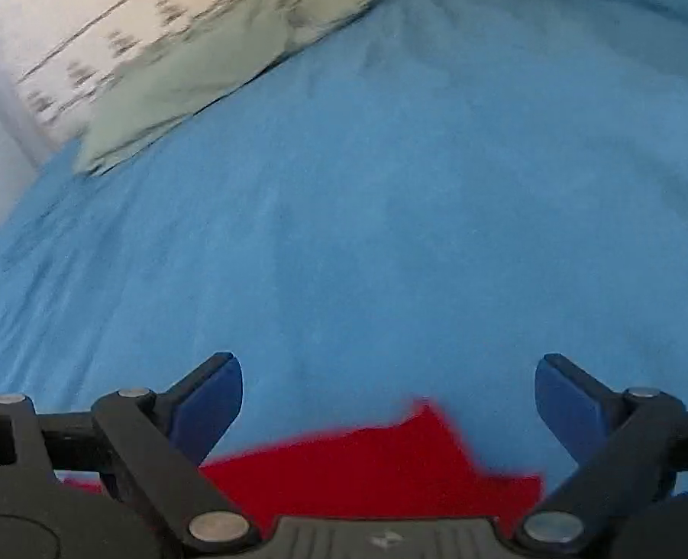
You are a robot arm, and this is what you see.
Input: Find the red cloth and give the pixel. It may not be in the frame, in which case answer "null".
Output: 377,468
Input: Point to a bed, then give the depth in m. It may not be in the frame, in which case answer "null".
Output: 530,185, 0.31 meters
Input: The surface at 384,504 further away than the surface at 134,177?
Output: no
